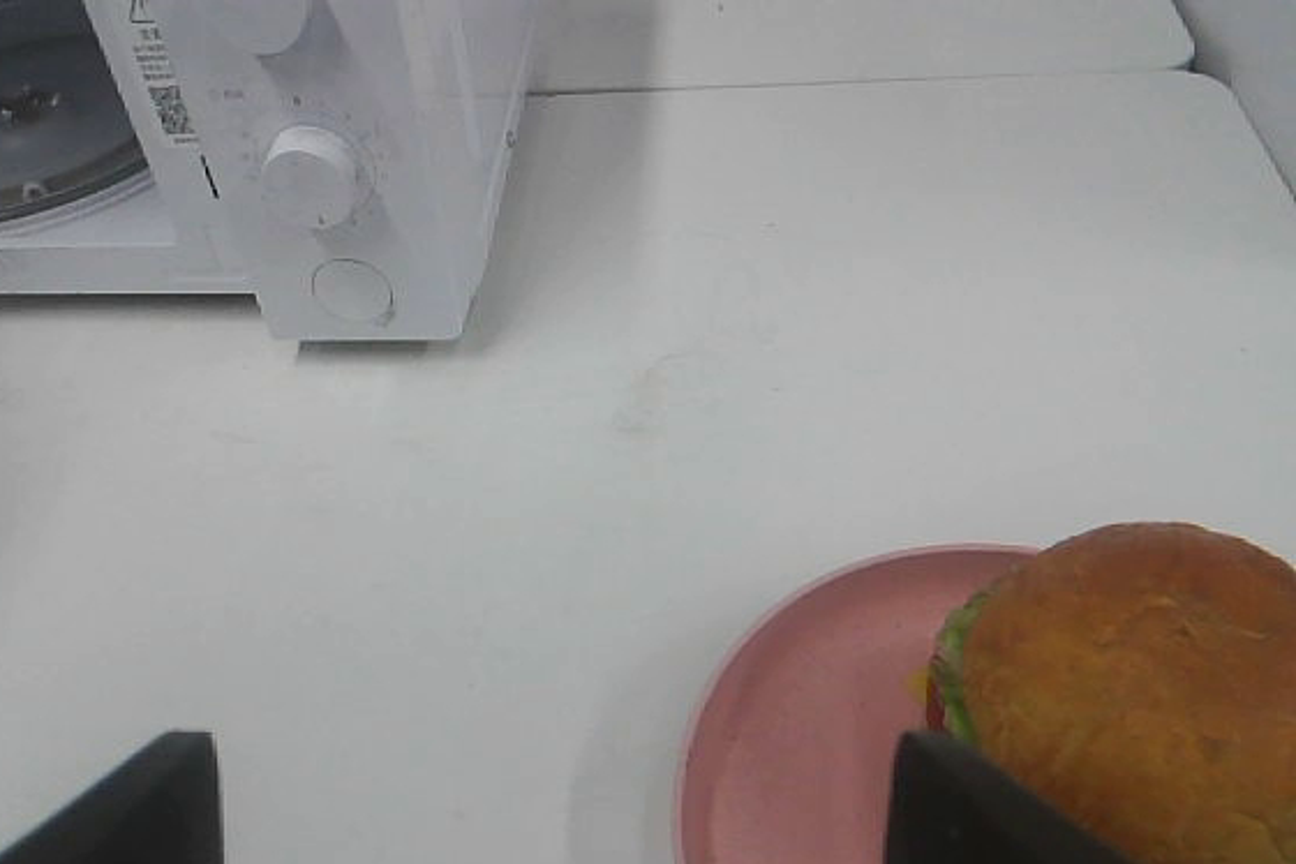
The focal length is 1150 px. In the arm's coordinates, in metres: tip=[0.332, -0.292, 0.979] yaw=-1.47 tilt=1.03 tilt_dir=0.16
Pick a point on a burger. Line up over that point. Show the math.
Burger: pixel (1133, 691)
Where the gripper would land: below the picture
Error right in the picture ≈ 0.117 m
Error up in the picture ≈ 0.073 m
Picture right, in the arm's axes = (cos(yaw), sin(yaw)) = (cos(-1.47), sin(-1.47)) = (0.101, -0.995)
Picture up, in the arm's axes = (-sin(yaw), cos(yaw)) = (0.995, 0.101)
Move = error right × picture right + error up × picture up = 0.117 × (0.101, -0.995) + 0.073 × (0.995, 0.101) = (0.084, -0.109) m
Goal = tip + move = (0.332, -0.292) + (0.084, -0.109) = (0.416, -0.401) m
Distance to move = √(0.084² + (-0.109)²) = 0.138 m
Lined up already (within 0.02 m)? 0.138 ≥ 0.02, so no
